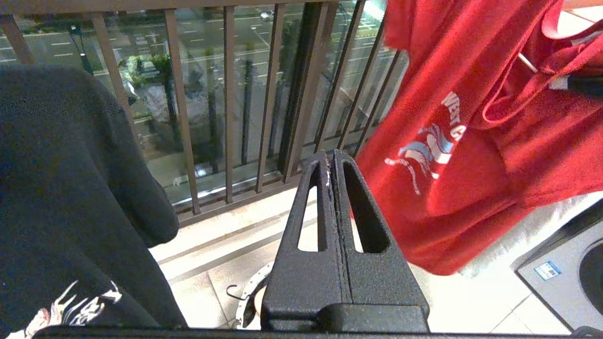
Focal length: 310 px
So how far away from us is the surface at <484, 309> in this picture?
Roughly 135.0 centimeters.

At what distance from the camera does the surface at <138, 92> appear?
Roughly 69.6 centimeters.

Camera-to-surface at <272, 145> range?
Roughly 114.2 centimeters.

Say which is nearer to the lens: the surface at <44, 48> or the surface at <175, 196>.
The surface at <44, 48>.

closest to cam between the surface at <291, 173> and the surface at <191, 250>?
The surface at <191, 250>.

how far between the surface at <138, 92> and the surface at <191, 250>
Roughly 59.4 centimeters.

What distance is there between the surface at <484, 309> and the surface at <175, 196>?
Roughly 138.7 centimeters.

